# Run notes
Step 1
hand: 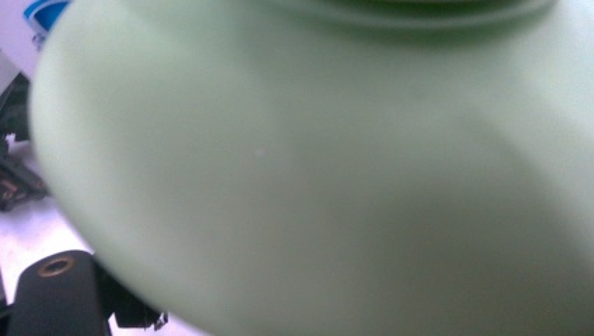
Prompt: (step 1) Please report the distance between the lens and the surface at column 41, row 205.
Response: 11.5 in.

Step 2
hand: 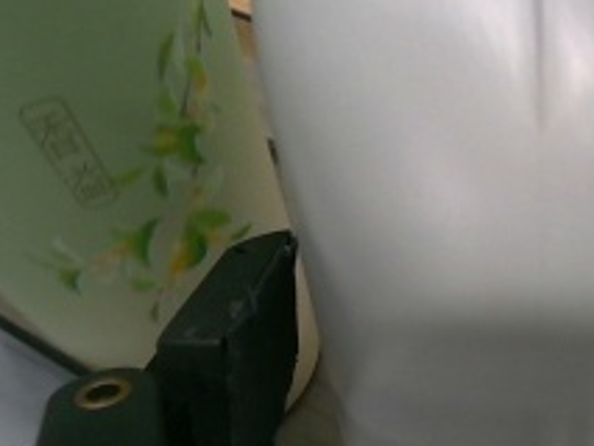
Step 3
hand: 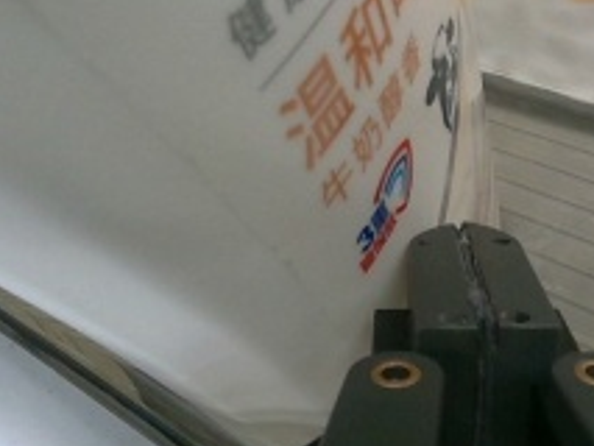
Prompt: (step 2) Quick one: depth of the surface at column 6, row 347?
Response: 11.0 in.

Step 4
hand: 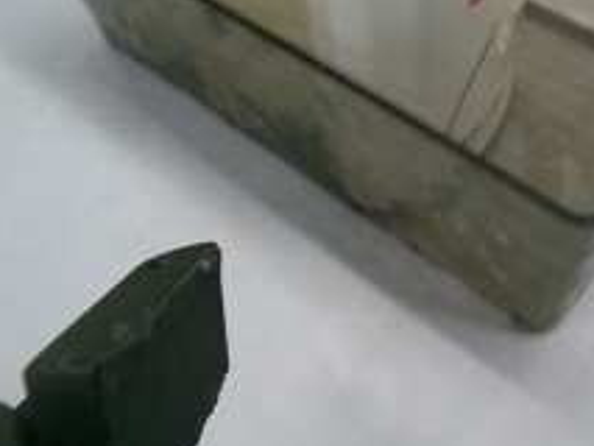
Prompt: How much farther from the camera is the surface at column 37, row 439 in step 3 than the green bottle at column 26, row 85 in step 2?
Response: 3.6 in.

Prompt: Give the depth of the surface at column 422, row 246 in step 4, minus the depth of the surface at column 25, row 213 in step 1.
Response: -2.7 in.

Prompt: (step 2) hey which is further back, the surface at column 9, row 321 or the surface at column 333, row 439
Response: The surface at column 333, row 439.

